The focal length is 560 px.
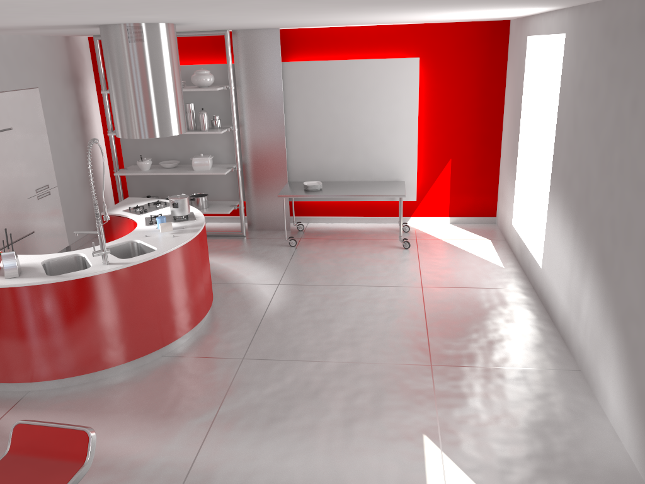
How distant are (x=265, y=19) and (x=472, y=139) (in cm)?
357

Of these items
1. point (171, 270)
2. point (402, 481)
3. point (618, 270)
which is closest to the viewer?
point (402, 481)

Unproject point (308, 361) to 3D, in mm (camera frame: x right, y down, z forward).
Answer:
(-108, 952, 4453)

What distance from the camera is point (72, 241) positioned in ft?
23.6

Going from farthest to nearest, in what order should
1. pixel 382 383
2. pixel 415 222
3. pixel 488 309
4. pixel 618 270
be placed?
pixel 415 222, pixel 488 309, pixel 382 383, pixel 618 270

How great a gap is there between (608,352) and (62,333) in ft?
12.4

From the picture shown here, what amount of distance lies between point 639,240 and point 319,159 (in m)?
4.67

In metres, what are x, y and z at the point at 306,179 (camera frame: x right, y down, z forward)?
(-0.22, -0.83, 7.48)

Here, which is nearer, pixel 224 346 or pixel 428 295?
pixel 224 346

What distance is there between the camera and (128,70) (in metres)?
4.75

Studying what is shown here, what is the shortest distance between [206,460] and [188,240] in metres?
1.89

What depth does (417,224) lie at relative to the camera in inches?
305

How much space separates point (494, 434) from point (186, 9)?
3.25m

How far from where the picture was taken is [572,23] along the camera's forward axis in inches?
176

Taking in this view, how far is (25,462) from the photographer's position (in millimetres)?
2366

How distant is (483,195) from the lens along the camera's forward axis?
7.56 m

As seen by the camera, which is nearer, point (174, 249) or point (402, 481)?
point (402, 481)

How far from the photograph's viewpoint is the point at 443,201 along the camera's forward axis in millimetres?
7663

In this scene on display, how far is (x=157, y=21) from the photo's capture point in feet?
14.5

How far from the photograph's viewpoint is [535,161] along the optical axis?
6368 millimetres

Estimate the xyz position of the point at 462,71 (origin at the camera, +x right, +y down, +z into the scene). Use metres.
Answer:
(1.77, -2.16, 7.08)

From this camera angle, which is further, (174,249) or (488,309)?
(488,309)

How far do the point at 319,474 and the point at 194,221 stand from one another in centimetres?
271
